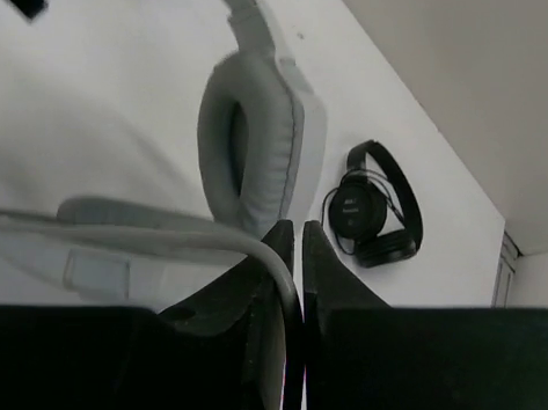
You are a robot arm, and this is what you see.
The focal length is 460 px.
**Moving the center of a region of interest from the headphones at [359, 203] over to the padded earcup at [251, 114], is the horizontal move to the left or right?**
Left

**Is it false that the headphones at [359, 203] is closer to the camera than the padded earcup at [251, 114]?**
Yes

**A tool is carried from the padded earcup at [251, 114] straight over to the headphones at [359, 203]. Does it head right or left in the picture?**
Right

